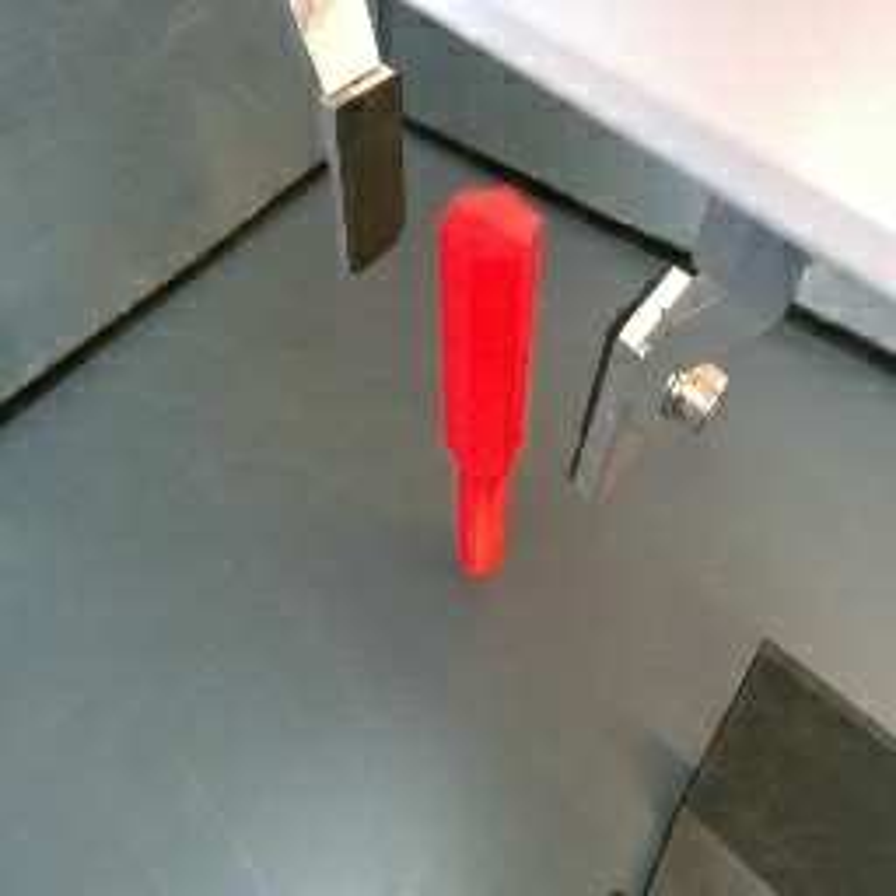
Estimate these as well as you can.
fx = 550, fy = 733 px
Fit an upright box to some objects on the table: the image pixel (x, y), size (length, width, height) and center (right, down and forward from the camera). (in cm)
1. red plastic peg: [491, 239], [2.1, 1.6, 10.0], [1.0, -0.3, 15.5] cm

